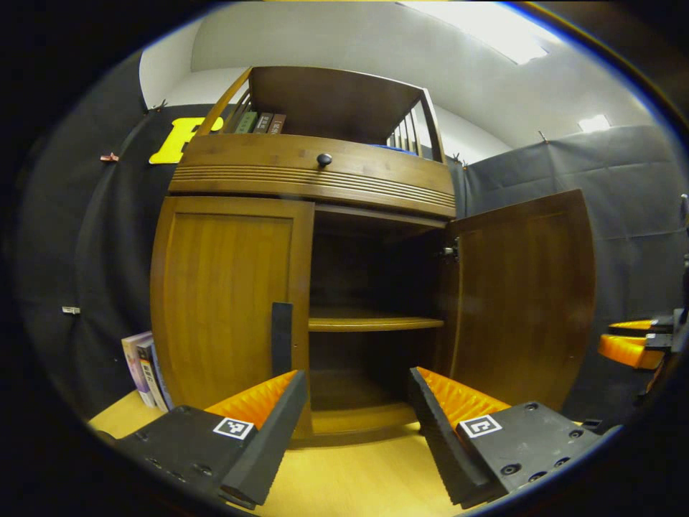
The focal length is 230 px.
Let me check the distance from the spot at (485, 321) to the spot at (288, 120). Report lengths in millimeters. Estimated: 1002 mm.
What's nearer the camera in this picture, the spot at (291, 367) or the spot at (288, 120)? The spot at (291, 367) is closer to the camera.
How far from the spot at (306, 295) is the spot at (187, 341)? Report lengths in millimeters. 237 mm or so.
